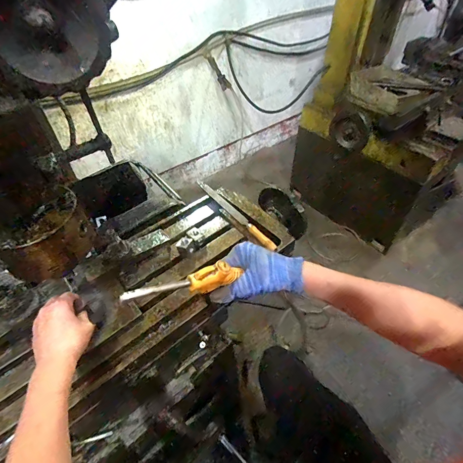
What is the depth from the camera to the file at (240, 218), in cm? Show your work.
Edge pixels: (197, 182), (275, 251)
Physical size across the line of sight ≈ 23.9 cm
Size in pixels = √((275 − 197)² + (251 − 182)²) = 104 px
Focal length ≈ 300 px
Depth = focal length × physical size ÷ size in pixels = 300 × 23.9 ÷ 104 = 68.9 cm
